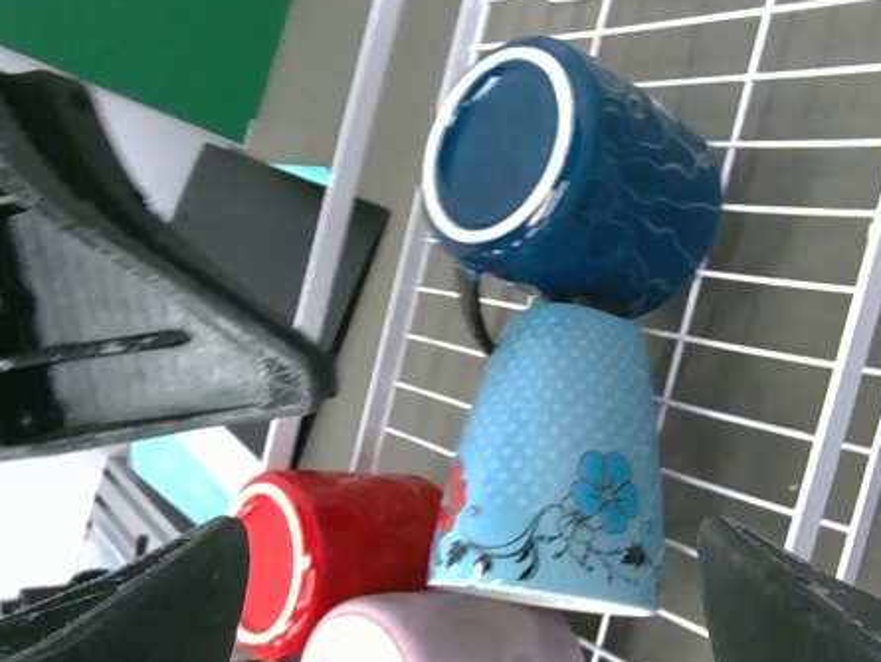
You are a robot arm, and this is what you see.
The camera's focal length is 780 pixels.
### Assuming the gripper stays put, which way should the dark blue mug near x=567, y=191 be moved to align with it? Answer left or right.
left

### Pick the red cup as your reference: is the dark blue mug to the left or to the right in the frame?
right

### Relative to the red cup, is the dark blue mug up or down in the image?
up

